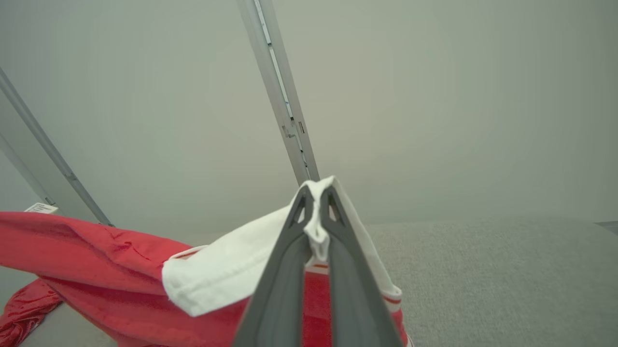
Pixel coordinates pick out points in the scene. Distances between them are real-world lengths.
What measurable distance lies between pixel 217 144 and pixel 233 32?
12.71 inches

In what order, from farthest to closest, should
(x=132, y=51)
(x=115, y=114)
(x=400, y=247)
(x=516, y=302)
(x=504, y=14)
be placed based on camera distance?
1. (x=115, y=114)
2. (x=132, y=51)
3. (x=504, y=14)
4. (x=400, y=247)
5. (x=516, y=302)

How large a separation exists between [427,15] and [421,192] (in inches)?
17.42

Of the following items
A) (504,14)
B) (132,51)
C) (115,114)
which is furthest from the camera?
(115,114)

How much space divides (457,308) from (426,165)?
44.8cm

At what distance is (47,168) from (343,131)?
120.2 cm

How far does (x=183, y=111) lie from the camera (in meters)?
0.711

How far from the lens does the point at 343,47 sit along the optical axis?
1.803 feet

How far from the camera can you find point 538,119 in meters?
0.529

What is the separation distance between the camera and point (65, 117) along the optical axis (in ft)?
2.699

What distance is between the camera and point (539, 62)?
0.478m

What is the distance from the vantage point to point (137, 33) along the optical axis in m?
0.621

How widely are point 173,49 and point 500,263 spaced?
2.710 ft

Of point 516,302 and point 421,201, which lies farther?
point 421,201

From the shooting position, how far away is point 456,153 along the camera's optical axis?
609 millimetres

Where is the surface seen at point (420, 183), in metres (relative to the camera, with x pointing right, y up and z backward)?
(0.319, -0.030, -0.673)

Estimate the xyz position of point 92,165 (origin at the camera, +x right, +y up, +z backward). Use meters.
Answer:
(-0.857, 0.029, -0.914)

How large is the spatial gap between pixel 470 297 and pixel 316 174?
1.689 ft

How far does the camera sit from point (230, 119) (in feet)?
2.276

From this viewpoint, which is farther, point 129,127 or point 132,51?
point 129,127

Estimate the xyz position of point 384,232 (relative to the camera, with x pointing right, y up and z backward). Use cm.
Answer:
(13.3, -10.4, -41.4)

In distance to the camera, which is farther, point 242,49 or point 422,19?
point 242,49

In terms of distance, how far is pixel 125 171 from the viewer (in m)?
0.891
